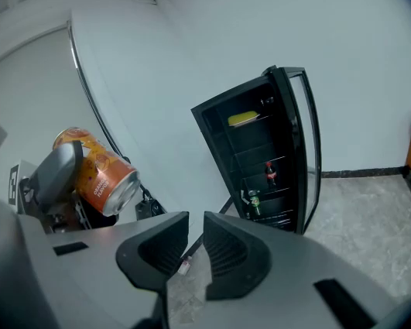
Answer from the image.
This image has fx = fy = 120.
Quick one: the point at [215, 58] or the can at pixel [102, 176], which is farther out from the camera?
the point at [215, 58]
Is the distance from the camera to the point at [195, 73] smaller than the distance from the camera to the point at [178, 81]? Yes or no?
no
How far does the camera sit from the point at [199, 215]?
roughly 1024 mm
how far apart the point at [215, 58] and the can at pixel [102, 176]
roughly 1330 mm
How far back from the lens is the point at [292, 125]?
roughly 382 mm
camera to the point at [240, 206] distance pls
roughly 711 mm
